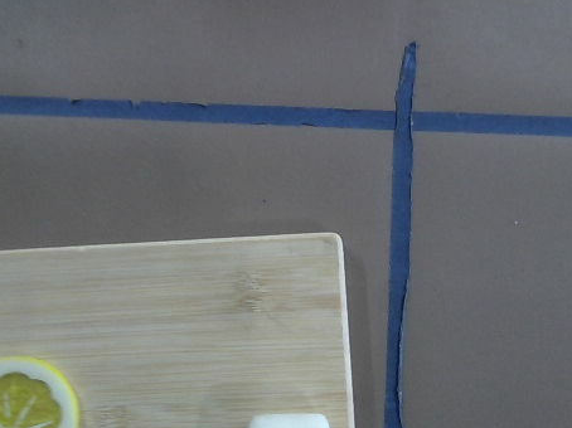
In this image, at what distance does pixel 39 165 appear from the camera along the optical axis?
0.811 ft

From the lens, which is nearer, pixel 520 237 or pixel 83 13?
pixel 520 237

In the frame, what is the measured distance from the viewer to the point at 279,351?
215 mm

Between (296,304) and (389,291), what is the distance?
4.0 cm

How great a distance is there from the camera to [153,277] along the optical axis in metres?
0.221

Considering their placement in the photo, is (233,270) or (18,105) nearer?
(233,270)

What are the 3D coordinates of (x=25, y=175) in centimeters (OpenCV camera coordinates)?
(-11.0, -1.6, 24.6)

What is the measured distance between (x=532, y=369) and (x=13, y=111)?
23.9 cm

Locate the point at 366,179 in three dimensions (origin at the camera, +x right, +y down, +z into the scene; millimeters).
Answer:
(33, -14, 242)

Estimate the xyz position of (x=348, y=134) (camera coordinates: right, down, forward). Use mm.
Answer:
(26, -33, 246)

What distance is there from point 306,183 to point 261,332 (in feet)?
0.213

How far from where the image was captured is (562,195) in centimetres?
23.9

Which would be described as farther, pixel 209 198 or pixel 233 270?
pixel 209 198

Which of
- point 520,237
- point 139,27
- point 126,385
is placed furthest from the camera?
point 139,27

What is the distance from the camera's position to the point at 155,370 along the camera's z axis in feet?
0.702

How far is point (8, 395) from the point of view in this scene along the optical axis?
0.213 meters

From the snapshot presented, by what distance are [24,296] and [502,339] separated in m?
0.186

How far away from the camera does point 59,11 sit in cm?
26.0

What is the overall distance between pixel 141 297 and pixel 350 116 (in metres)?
0.113

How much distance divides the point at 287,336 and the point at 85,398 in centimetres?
7.9

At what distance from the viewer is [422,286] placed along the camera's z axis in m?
0.234

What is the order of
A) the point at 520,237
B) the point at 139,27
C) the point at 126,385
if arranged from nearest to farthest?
the point at 126,385 → the point at 520,237 → the point at 139,27

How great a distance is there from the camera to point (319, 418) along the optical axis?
0.685 ft
